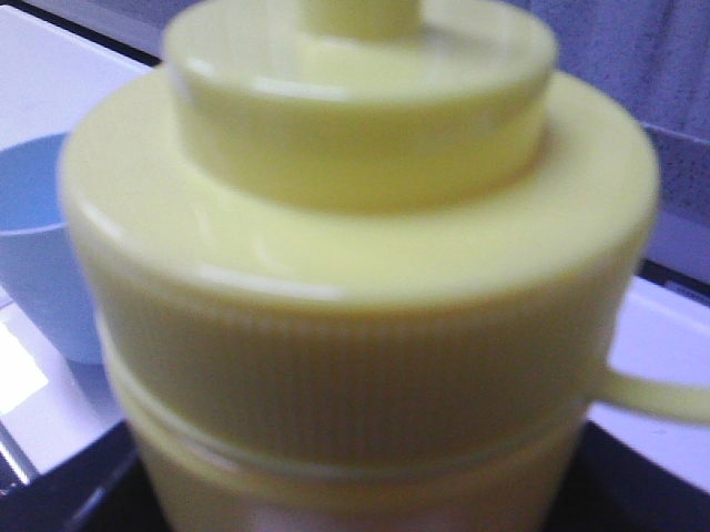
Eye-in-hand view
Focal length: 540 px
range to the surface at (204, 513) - 0.075 m.
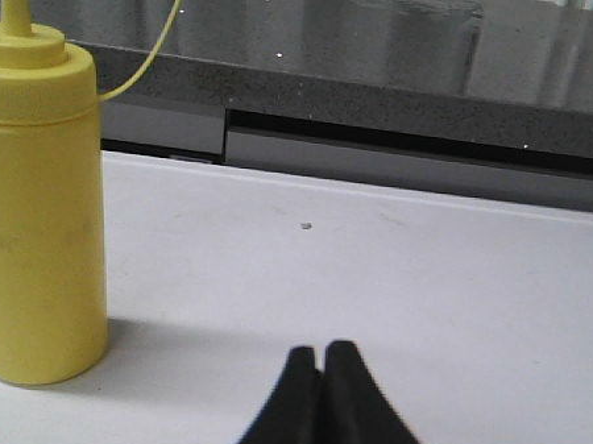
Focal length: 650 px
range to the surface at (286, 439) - 0.083 m.
